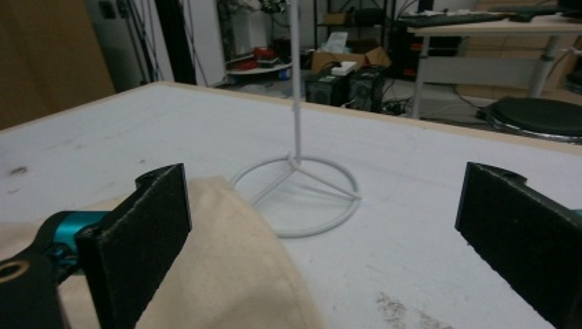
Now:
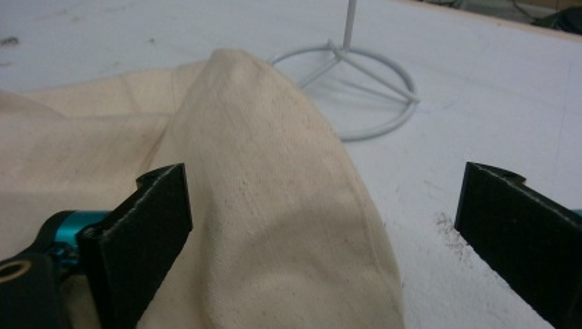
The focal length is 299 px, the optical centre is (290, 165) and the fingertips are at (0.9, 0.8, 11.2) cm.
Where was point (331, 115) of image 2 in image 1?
[290, 216]
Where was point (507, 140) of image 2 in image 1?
[433, 224]
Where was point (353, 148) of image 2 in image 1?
[308, 243]
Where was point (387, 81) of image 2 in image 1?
[333, 184]
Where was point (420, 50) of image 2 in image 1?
[363, 153]
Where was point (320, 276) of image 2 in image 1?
out of view
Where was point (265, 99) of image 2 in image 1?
[223, 217]
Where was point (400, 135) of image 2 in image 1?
[346, 227]
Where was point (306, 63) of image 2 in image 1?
[270, 172]
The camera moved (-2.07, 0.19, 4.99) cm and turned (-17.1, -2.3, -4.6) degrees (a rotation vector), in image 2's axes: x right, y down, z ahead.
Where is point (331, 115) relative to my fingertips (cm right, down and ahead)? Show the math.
In image 1: (290, 216)
Lens distortion: small
With the camera's turn undone = (290, 216) rotated by (17.1, 2.3, 4.6) degrees = (302, 126)
Disparity in x = 302 − 331 = -29 px
Pixels from centre = 302 − 290 = 12 px
Depth = (focal length × move right − pixels from centre × move ahead) ÷ disparity = (299 × (-2.07) − 12 × 4.99) ÷ (-29) = (-618.93 − 59.88) ÷ (-29) = -678.81 ÷ (-29) = 23.4 cm
Right of the camera = (x − centre x) × depth ÷ focal length = (331 − 290) × 23.4 ÷ 299 = 3.2 cm
Down from the camera = (y − centre y) × depth ÷ focal length = (115 − 165) × 23.4 ÷ 299 = -3.9 cm
Offset = (right, down, depth) − fingertips = (3.2, -3.9, 23.4) − (0.9, 0.8, 11.2) = (2.3, -4.7, 12.2) cm
Between the fingers? no
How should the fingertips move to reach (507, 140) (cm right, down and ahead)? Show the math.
In image 1: (433, 224)
Lens distortion: small
With the camera's turn undone = (433, 224) rotated by (17.1, 2.3, 4.6) degrees = (443, 146)
Disparity in x = 443 − 507 = -64 px
Pixels from centre = 443 − 290 = 153 px
Depth = (focal length × move right − pixels from centre × move ahead) ÷ disparity = (299 × (-2.07) − 153 × 4.99) ÷ (-64) = (-618.93 − 763.47) ÷ (-64) = -1382.4 ÷ (-64) = 21.6 cm
Right of the camera ≈ 15.9 cm
Down from the camera ≈ -1.8 cm
Offset = (right, down, depth) − fingertips = (15.9, -1.8, 21.6) − (0.9, 0.8, 11.2) = (15.0, -2.6, 10.4) cm
Between the fingers? no
